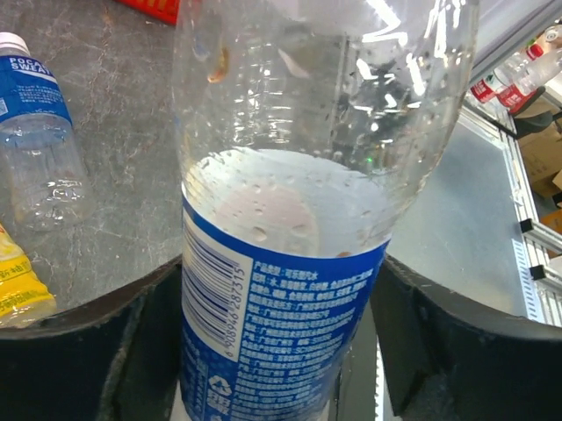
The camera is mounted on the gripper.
Operator: depth from camera for pixel (231, 282)
Report lengths in centimeters.
Robot: 8.1 centimeters.
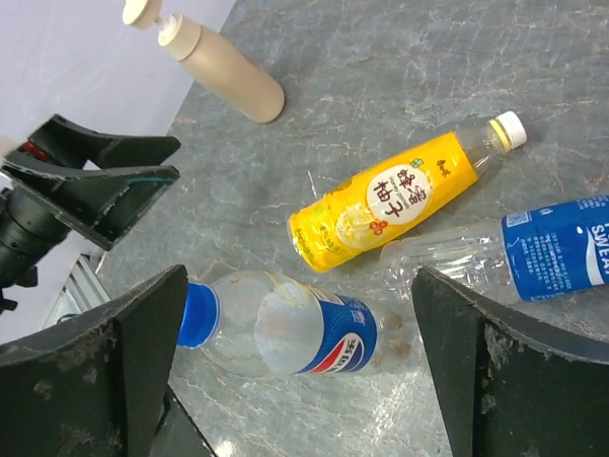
Operator: depth from camera for pixel (153, 294)
Report lengths in centimeters.
Robot: 11.7 centimeters.
